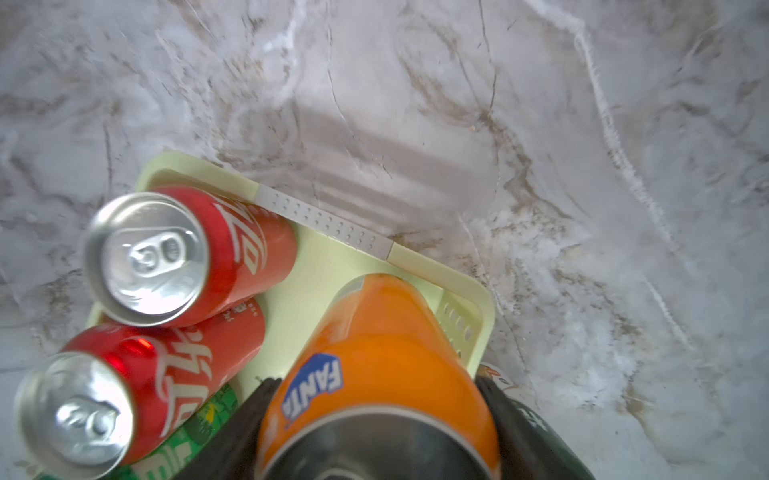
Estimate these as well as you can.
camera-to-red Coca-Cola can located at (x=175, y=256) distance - 11.9 centimeters
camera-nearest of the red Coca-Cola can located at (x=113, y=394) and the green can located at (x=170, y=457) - the red Coca-Cola can
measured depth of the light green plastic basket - 22.8 centimeters
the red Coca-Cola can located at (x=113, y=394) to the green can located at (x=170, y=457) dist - 6.8 centimeters
